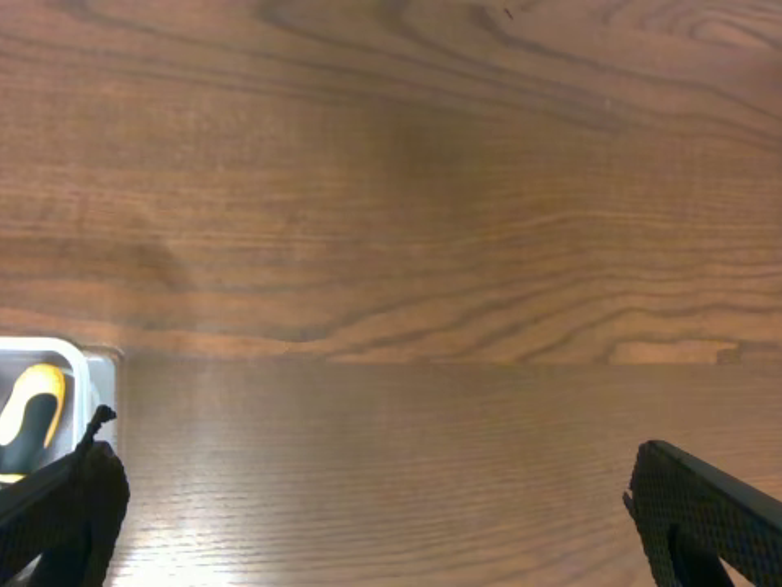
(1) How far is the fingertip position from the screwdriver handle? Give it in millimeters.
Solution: ~295 mm
